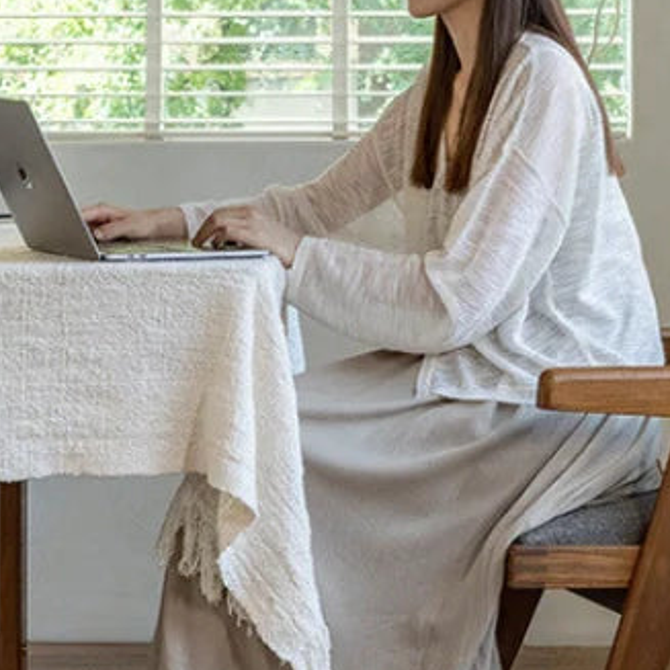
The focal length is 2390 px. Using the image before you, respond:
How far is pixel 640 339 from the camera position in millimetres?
3101

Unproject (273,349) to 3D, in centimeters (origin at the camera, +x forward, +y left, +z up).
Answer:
(269, 7, -2)

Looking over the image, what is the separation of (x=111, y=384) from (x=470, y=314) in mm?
472

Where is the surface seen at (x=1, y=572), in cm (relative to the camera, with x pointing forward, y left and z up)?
(300, 41, -30)

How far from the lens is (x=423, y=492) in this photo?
9.52 feet

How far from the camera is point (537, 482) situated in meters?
2.87

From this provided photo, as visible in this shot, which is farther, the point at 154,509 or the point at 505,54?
the point at 154,509

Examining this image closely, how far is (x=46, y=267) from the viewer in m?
2.70

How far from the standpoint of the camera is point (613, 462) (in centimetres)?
292

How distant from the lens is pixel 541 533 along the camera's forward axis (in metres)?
2.81

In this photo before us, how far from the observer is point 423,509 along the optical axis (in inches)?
114

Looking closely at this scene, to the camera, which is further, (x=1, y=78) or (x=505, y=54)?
(x=1, y=78)

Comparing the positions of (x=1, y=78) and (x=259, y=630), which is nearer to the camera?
(x=259, y=630)

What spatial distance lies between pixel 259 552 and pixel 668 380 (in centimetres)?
50

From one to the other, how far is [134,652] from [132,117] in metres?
0.99

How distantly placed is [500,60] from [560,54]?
0.09 metres

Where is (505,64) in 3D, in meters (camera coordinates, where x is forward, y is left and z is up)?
(3.01, -0.22, 0.34)

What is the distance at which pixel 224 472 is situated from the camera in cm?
265

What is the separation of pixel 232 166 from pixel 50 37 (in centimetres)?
43

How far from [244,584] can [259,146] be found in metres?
1.77

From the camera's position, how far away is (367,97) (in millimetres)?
4436
